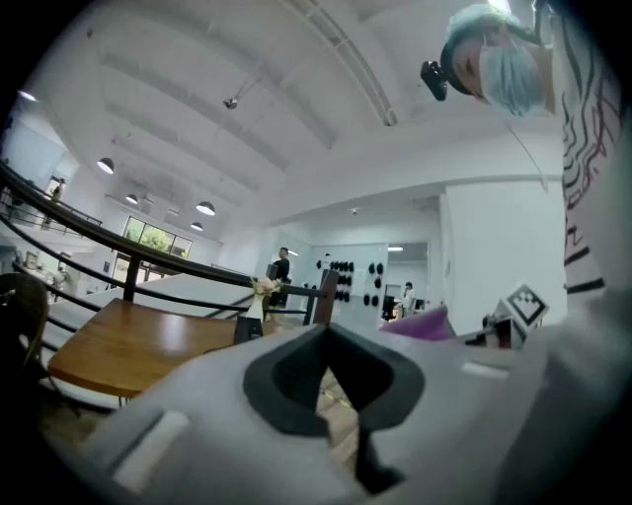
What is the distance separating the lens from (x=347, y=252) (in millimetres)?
4686

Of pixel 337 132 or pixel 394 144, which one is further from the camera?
pixel 337 132

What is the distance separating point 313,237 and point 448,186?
4.514 metres

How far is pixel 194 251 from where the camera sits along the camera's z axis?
5039 millimetres

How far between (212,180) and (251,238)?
101.56 inches

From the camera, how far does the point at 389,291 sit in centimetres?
466.9

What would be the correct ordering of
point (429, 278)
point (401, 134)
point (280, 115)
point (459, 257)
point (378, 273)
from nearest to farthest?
point (459, 257) < point (401, 134) < point (280, 115) < point (429, 278) < point (378, 273)

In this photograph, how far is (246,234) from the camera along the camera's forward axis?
182.23 inches

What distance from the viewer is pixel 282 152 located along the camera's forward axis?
345.1 cm

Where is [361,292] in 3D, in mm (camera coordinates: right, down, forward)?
(1130, 1164, 4171)

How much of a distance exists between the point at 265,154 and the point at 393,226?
159.78 inches

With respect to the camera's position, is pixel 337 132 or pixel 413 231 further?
pixel 413 231

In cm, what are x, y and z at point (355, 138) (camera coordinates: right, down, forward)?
(64.1, -221.2, 245.1)

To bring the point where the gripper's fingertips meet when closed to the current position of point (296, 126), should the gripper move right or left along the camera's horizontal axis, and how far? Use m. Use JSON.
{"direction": "left", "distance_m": 0.582}

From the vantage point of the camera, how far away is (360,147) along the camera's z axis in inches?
87.99

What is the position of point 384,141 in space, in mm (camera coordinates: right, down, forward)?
(983, -1773, 1961)

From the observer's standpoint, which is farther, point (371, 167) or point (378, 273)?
point (378, 273)

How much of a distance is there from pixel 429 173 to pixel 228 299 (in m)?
3.528

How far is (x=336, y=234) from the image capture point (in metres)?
4.936

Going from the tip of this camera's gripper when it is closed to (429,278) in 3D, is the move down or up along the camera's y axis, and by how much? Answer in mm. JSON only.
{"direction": "down", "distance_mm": 577}

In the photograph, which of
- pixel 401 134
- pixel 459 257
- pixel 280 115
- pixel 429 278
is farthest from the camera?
pixel 429 278

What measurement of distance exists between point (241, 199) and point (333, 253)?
4.066m

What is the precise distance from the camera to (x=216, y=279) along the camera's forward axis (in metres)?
0.969

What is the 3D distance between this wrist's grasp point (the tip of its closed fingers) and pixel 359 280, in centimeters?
438.8

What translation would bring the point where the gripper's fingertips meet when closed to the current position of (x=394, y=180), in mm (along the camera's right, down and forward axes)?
(842, -904, 1469)

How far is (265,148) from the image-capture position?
3.402 m

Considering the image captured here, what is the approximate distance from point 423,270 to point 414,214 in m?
1.869
